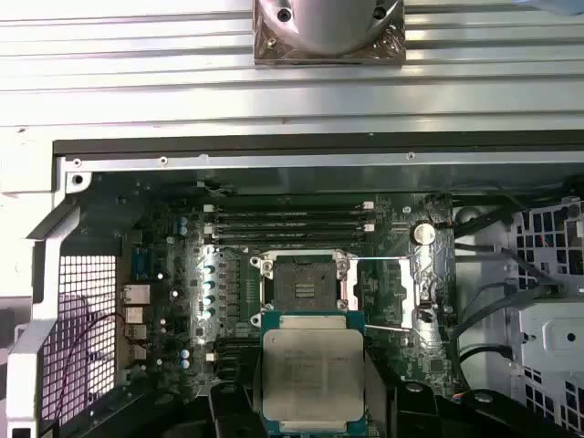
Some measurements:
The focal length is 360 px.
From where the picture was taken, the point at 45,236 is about 21.7cm away.
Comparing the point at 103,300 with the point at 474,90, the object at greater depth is the point at 474,90.
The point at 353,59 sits 37.4cm from the camera.
